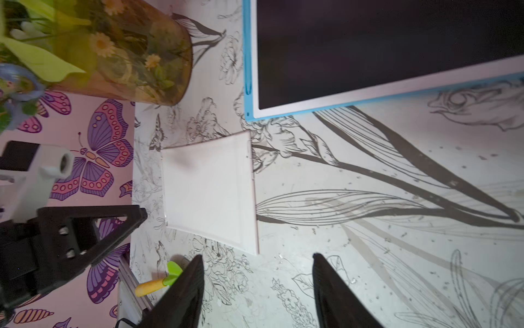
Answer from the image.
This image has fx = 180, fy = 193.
**Quick one: fingertip distance to the white board at (x=208, y=170)? Use cm. No need to be exact. Leave out the unit.**
23

**how far forward must the claw go to be level with the tablet at (x=330, y=53)
Use cm. No need to be exact. Leave out the unit.**
14

**wrist camera vertical offset from the tool axis to the tablet at (x=330, y=53)
Use cm. No need to be exact. Leave out the unit. Use signs: + is down.**
-10

**distance left right from fingers to the tablet at (x=330, y=53)? Use cm. No need to be exact. Leave out the unit. Count right as positive.**
7

